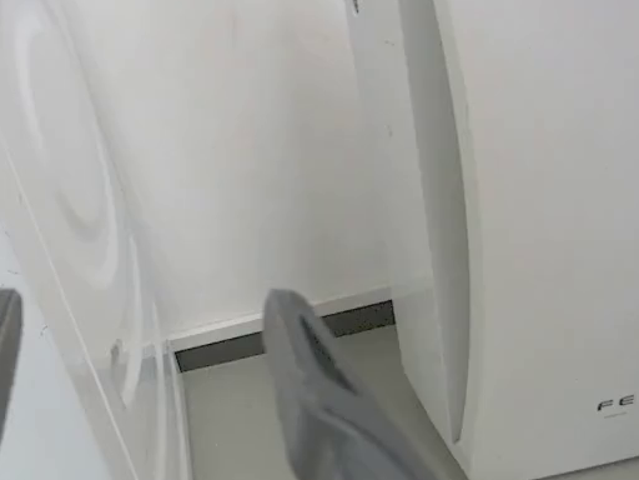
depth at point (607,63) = 0.50 m
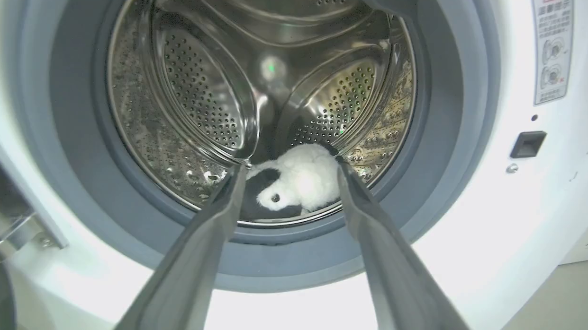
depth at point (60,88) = 0.15 m
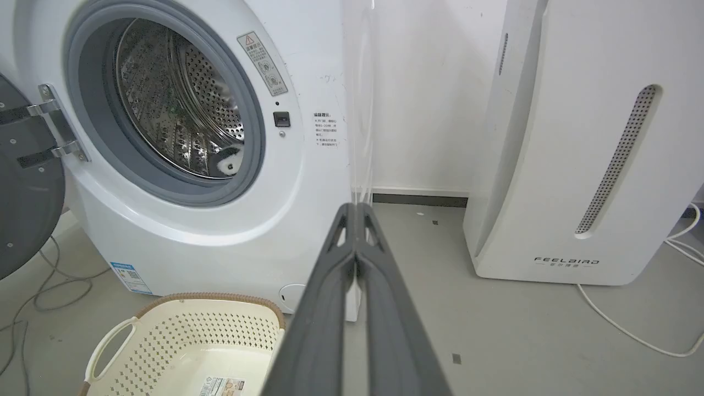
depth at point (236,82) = 0.37 m
